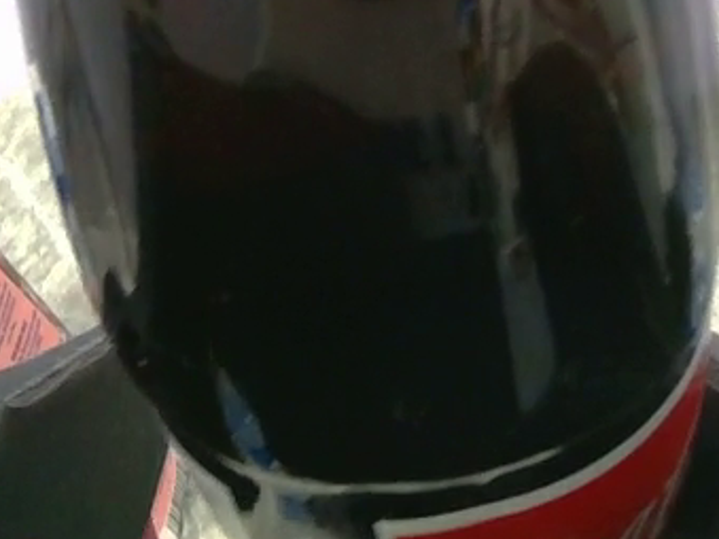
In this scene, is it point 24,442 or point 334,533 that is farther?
point 24,442

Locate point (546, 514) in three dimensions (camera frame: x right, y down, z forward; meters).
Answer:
(0.017, 0.023, 0.077)

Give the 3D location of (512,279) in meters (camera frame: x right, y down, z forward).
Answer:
(0.012, 0.001, 0.063)

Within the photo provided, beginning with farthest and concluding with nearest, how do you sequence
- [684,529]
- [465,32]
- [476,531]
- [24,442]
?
1. [684,529]
2. [24,442]
3. [476,531]
4. [465,32]

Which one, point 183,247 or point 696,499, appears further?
point 696,499

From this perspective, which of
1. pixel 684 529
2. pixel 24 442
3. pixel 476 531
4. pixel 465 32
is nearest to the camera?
pixel 465 32

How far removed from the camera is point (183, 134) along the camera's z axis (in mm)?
60

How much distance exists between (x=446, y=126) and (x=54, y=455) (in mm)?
74

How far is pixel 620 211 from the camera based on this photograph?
2.55 inches

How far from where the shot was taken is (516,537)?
7.8cm

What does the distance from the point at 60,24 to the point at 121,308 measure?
0.02 meters

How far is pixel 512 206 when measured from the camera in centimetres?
6.0

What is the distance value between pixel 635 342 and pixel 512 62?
2.9 centimetres

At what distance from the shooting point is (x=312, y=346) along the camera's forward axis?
6.5 centimetres

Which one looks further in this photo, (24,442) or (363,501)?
(24,442)

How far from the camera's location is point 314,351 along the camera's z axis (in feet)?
0.21

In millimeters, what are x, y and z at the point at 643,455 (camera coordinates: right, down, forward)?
(28, 18, 81)

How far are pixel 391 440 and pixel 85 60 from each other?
37mm

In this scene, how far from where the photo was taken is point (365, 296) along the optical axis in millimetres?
62

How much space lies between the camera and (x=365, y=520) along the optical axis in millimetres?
75

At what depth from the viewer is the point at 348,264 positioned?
0.06m

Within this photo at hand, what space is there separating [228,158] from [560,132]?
0.02m

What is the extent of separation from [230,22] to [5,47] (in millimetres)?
603
